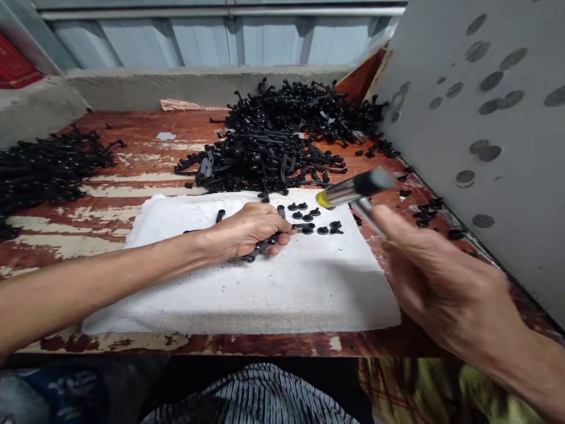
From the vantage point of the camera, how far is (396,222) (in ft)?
0.49

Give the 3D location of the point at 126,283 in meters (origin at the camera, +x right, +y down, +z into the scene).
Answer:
(-0.129, 0.078, 0.133)

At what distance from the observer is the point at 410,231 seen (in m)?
0.14

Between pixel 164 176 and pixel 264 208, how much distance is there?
28.2 cm

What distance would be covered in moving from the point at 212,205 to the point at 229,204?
28mm

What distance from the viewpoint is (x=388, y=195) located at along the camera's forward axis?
1.240ft

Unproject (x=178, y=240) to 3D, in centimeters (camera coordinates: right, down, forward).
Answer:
(-9.2, 3.3, 15.1)

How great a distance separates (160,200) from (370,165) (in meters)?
0.44

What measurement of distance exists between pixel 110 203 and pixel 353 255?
42.7cm

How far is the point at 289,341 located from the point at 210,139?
561mm

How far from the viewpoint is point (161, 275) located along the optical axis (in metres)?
0.15

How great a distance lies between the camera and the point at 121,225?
275 mm

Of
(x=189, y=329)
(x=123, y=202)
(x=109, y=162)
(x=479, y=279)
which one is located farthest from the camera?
(x=109, y=162)

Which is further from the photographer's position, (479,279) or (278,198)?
(278,198)

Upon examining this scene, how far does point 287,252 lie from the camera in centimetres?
25.1

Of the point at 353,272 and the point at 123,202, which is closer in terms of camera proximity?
the point at 353,272

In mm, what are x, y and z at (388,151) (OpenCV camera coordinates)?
(248, -190, 480)

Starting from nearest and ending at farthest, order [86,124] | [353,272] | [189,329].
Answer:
[189,329], [353,272], [86,124]

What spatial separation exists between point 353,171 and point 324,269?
291 mm

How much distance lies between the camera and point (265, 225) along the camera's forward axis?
0.18 m

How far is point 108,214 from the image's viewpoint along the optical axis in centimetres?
28.7

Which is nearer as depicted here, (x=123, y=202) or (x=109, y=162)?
(x=123, y=202)

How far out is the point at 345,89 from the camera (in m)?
0.59
